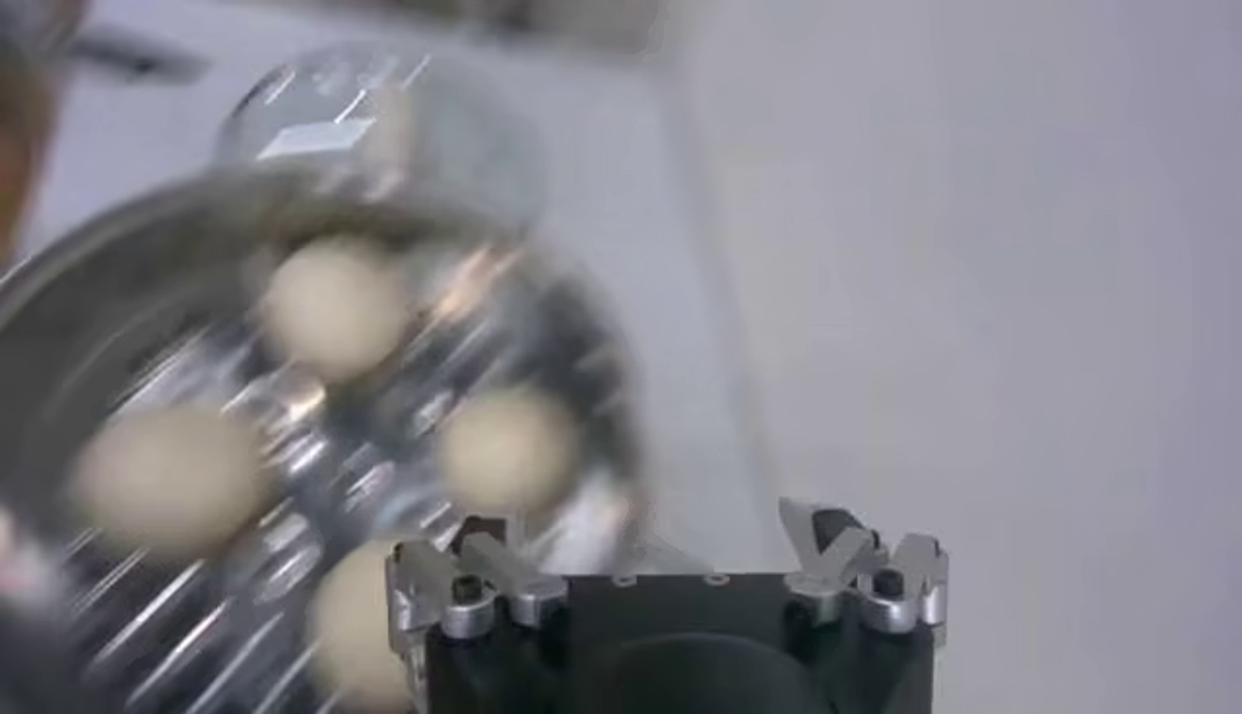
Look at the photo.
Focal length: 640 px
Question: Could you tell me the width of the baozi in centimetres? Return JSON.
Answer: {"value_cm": 7.7}

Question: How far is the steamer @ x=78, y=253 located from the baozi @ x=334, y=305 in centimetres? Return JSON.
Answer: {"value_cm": 11.0}

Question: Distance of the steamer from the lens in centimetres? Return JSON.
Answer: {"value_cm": 28.8}

